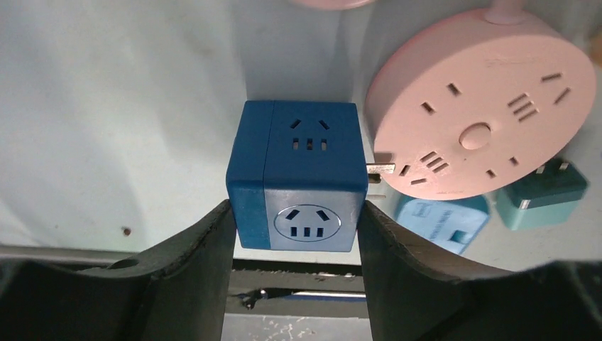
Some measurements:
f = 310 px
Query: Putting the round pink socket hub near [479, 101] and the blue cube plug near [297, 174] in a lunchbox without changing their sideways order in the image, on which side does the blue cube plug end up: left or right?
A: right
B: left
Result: B
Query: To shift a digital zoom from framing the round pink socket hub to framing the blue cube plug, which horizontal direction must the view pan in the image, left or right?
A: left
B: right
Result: A
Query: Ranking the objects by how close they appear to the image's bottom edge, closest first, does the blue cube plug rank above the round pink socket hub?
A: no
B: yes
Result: B
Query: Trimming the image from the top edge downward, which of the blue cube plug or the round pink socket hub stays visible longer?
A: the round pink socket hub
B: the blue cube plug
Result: B
